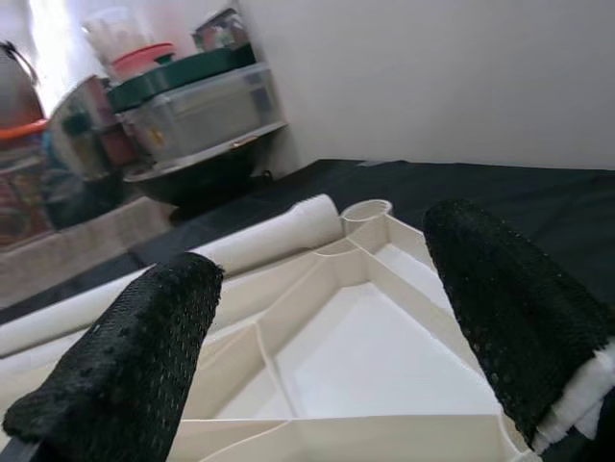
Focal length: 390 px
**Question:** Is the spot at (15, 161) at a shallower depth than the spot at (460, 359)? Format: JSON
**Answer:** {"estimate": false}

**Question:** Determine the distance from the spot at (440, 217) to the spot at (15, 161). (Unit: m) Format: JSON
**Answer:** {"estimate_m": 1.229}

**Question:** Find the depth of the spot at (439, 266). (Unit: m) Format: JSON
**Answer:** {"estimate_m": 0.094}

